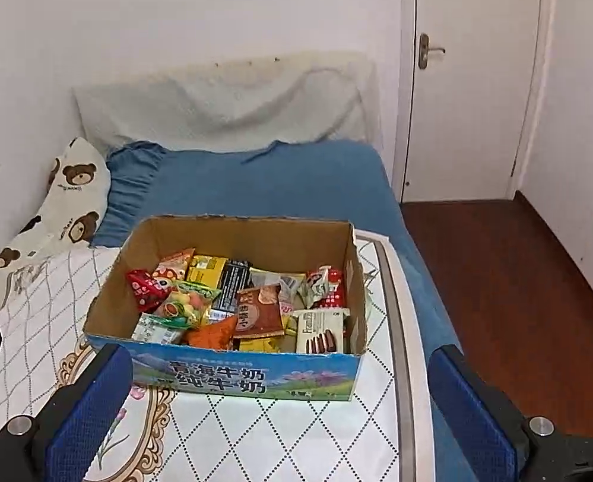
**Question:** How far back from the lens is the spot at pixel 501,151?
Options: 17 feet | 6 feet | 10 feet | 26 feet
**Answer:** 6 feet

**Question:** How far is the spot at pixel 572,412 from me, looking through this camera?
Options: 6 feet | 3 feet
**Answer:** 3 feet

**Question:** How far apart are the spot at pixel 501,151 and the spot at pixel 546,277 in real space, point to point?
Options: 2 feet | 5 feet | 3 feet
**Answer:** 3 feet

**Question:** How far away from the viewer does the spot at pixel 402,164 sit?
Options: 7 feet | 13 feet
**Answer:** 7 feet

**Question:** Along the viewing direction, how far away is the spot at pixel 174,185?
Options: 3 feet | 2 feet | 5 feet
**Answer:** 5 feet

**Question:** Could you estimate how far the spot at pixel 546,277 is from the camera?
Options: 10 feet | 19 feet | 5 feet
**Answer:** 5 feet

